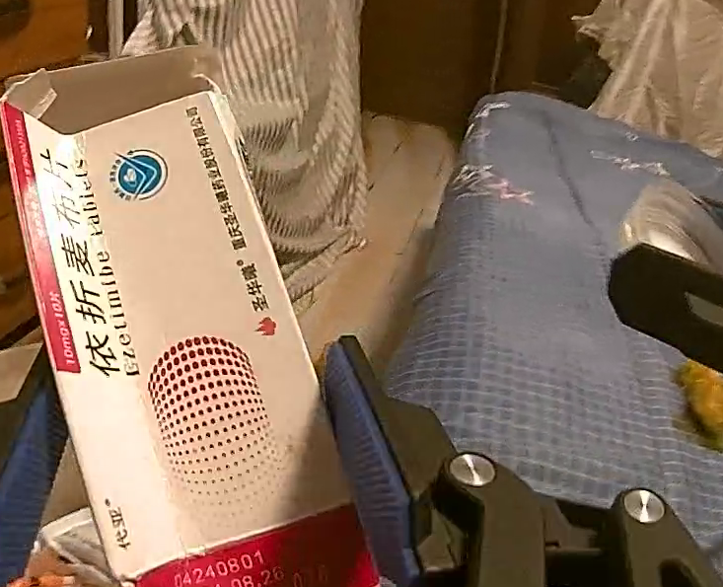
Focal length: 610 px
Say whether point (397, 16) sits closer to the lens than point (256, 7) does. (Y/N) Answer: N.
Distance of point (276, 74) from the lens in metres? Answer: The camera is 1.23 m from point (276, 74).
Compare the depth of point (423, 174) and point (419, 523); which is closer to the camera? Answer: Point (419, 523) is nearer.
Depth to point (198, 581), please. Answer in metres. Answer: I'd say 0.10 m.
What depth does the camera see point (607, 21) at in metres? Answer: Approximately 1.51 m.
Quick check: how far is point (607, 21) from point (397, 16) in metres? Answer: Roughly 1.15 m.
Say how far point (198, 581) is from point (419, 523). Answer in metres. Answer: About 0.05 m apart.
